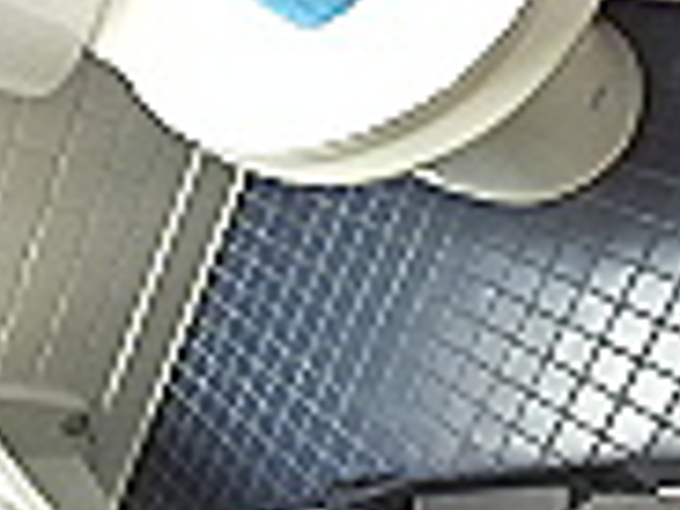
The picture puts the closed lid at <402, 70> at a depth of 471 millimetres.
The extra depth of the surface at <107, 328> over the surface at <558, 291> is 361 millimetres.
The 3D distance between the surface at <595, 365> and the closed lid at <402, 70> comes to 497 millimetres.
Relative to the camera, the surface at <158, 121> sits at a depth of 1100 millimetres.
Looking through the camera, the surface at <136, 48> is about 694 millimetres away.
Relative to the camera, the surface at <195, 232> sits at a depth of 1244 millimetres.
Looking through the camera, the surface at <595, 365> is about 787 millimetres away.
